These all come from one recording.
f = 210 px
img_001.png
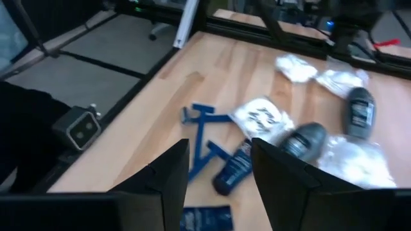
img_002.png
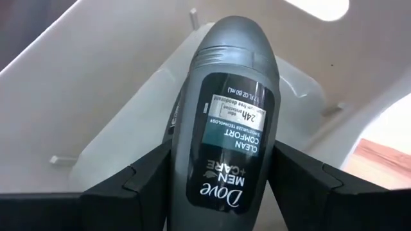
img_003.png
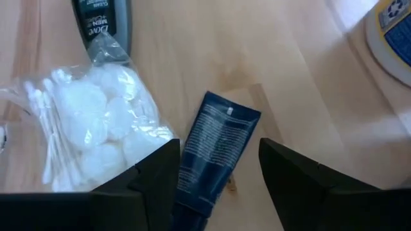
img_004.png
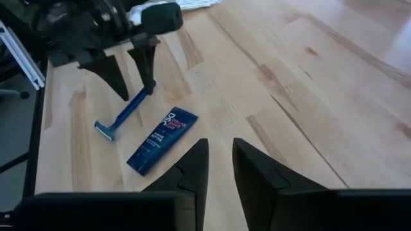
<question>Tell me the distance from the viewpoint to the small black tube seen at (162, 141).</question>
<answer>Close to 26 cm.</answer>
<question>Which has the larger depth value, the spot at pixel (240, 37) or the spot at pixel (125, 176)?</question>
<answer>the spot at pixel (240, 37)</answer>
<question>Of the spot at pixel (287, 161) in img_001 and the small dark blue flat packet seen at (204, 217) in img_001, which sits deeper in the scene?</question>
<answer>I'd go with the small dark blue flat packet seen at (204, 217) in img_001.</answer>
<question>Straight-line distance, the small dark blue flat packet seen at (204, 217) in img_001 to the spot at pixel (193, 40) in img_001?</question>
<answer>roughly 44 cm</answer>
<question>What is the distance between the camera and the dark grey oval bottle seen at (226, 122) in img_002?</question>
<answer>Approximately 8 cm.</answer>
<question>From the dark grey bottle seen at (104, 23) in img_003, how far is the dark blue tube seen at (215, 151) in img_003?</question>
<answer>It's about 12 cm.</answer>
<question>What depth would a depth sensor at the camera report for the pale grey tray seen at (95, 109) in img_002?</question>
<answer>Somewhere near 14 cm.</answer>
